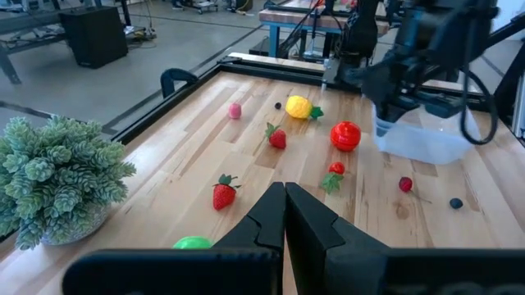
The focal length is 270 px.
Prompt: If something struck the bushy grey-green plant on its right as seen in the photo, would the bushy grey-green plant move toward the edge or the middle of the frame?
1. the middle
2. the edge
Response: 2. the edge

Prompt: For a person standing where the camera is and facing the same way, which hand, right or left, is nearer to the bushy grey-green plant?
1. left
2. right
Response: 1. left

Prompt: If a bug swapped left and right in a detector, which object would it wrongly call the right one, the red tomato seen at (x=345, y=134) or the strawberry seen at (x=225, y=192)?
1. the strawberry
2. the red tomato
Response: 1. the strawberry

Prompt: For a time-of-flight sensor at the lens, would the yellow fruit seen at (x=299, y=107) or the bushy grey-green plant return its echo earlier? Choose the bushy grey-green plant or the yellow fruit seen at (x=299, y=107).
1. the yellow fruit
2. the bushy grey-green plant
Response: 2. the bushy grey-green plant

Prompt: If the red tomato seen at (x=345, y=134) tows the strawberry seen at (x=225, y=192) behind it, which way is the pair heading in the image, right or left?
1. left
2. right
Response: 2. right

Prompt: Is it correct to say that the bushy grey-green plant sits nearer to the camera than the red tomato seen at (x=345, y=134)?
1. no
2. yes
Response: 2. yes

